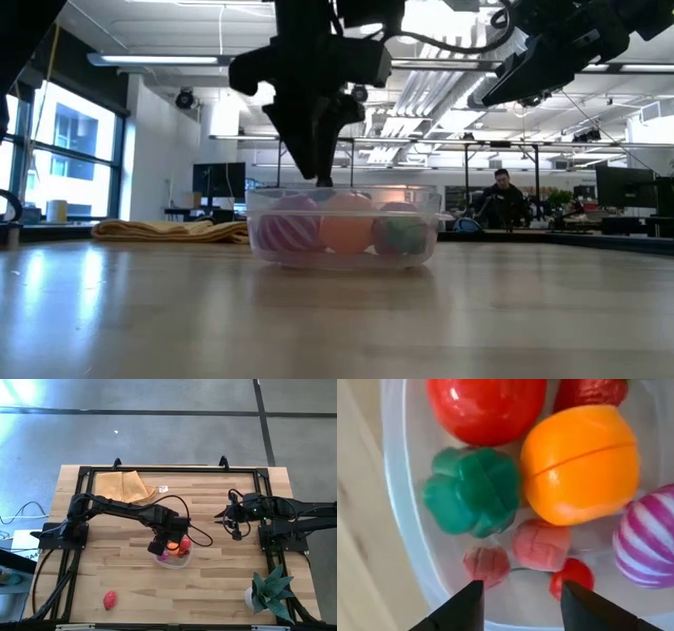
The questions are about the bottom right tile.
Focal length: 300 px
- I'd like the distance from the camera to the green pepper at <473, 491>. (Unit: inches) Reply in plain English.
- The range from the camera to the green pepper at <473, 491> is 4.7 inches.
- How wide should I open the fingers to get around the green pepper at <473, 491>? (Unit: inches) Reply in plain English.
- The real-world width of the green pepper at <473, 491> is close to 1.8 inches.
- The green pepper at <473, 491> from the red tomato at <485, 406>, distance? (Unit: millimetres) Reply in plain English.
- Between the green pepper at <473, 491> and the red tomato at <485, 406>, the distance is 34 millimetres.
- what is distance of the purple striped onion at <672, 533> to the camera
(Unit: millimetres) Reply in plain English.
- The estimated depth of the purple striped onion at <672, 533> from the camera is 123 millimetres.
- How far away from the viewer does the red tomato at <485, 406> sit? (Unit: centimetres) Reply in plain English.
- Looking through the camera, the red tomato at <485, 406> is about 11.7 centimetres away.
